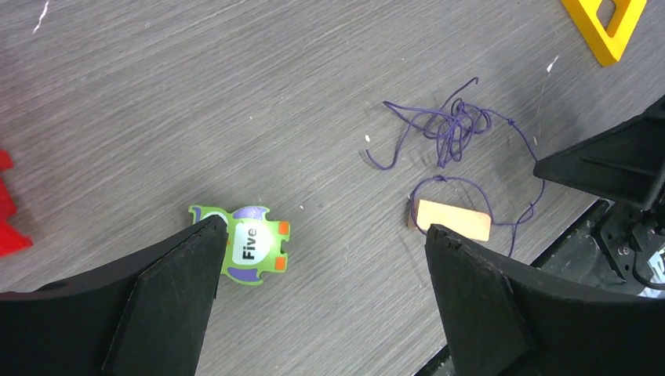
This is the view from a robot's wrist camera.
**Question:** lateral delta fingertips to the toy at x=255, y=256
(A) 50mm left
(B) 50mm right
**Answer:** A

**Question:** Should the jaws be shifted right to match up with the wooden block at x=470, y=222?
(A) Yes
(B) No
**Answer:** A

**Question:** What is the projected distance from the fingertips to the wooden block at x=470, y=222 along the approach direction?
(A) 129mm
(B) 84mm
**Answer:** B

